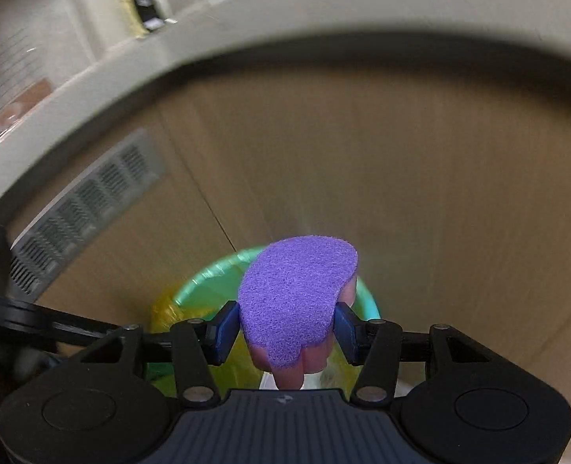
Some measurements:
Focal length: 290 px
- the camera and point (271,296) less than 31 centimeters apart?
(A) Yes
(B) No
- A
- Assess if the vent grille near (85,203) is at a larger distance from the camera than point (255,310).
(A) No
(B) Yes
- B
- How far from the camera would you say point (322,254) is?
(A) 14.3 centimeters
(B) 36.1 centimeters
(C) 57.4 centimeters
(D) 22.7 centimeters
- A
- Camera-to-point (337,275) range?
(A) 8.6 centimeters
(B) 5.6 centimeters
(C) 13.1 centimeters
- C
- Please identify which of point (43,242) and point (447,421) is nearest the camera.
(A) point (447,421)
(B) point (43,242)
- A
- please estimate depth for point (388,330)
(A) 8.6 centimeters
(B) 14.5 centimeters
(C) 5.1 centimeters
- A
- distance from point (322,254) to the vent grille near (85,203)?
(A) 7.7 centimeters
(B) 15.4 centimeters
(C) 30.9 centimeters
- C
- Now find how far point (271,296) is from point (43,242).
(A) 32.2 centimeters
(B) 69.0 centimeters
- A
